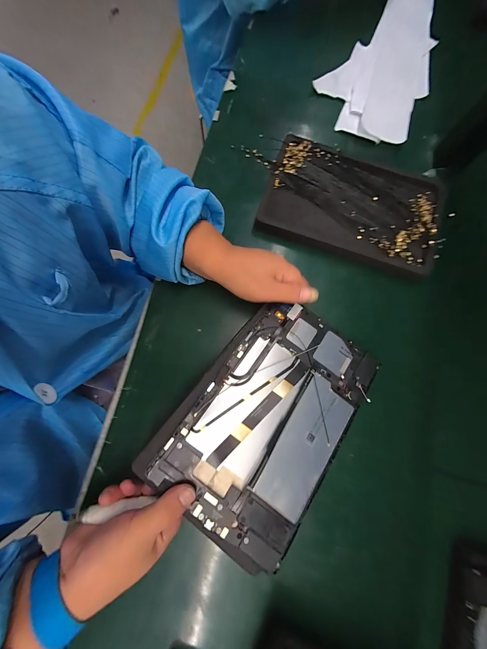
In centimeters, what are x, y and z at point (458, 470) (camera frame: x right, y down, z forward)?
(26.0, 17.6, 29.8)

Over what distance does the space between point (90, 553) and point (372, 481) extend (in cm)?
28.8

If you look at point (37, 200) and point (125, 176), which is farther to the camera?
point (125, 176)

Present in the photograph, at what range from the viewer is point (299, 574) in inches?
10.53

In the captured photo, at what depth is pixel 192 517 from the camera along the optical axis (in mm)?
225

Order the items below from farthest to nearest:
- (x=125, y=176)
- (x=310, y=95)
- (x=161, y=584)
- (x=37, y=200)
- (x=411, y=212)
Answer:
(x=310, y=95) > (x=411, y=212) > (x=161, y=584) > (x=125, y=176) > (x=37, y=200)

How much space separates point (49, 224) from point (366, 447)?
38.3 centimetres

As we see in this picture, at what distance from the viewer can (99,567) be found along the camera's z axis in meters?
0.187

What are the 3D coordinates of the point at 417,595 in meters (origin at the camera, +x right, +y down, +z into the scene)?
(0.196, 0.304, 0.279)

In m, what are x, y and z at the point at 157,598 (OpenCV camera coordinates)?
(-0.088, 0.285, 0.260)

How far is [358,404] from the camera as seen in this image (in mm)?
277

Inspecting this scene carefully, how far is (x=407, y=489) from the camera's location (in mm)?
298

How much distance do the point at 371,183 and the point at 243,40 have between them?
446mm

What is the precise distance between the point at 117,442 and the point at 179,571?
14.9 cm

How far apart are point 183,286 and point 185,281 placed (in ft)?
0.044

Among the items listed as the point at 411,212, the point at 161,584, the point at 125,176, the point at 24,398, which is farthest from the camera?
the point at 411,212

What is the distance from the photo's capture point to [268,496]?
0.789 feet

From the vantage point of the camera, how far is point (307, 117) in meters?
0.395

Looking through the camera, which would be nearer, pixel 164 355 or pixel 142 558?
pixel 142 558

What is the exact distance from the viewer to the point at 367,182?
35.3 centimetres

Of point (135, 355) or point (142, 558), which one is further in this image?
point (135, 355)

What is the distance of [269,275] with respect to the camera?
272 mm

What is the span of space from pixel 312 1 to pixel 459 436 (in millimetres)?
795
